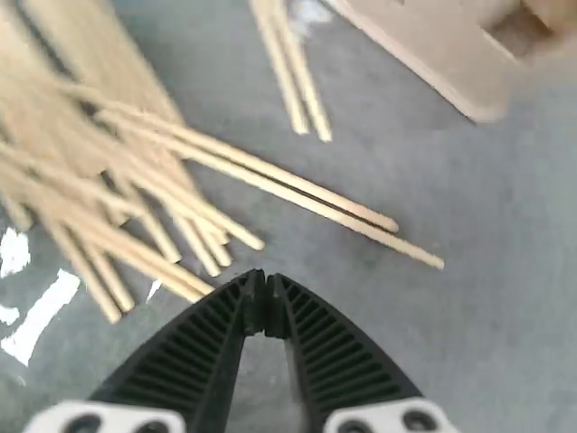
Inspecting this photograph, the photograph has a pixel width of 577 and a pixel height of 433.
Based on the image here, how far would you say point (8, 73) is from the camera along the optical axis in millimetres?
203

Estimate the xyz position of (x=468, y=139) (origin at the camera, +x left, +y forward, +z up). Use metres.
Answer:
(-0.102, 0.230, 0.044)

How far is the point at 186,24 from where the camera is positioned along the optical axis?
21.4cm

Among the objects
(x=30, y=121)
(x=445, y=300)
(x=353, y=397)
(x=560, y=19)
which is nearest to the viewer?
(x=353, y=397)

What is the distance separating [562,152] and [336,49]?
0.14 meters

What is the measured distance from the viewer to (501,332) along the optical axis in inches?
9.19

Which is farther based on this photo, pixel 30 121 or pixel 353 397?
pixel 30 121

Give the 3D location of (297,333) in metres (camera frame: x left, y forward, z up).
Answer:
(-0.002, 0.103, -0.030)

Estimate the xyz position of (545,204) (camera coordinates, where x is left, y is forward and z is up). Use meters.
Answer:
(-0.150, 0.235, 0.007)

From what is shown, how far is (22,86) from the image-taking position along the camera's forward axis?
0.666ft

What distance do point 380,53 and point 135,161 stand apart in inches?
5.62

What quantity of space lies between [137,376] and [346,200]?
0.15 meters

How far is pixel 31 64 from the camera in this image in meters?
0.20

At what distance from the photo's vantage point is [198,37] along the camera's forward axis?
215mm

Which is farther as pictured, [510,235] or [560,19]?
[510,235]

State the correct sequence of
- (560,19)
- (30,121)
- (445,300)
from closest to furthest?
(560,19)
(30,121)
(445,300)

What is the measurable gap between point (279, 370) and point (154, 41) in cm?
18.5

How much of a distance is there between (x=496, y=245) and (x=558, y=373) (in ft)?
0.28

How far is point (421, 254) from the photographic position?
22.5 cm

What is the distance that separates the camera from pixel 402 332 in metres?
0.23

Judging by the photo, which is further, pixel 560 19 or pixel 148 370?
pixel 560 19

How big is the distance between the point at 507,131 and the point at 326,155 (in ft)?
0.35

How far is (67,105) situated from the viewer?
20.4 cm
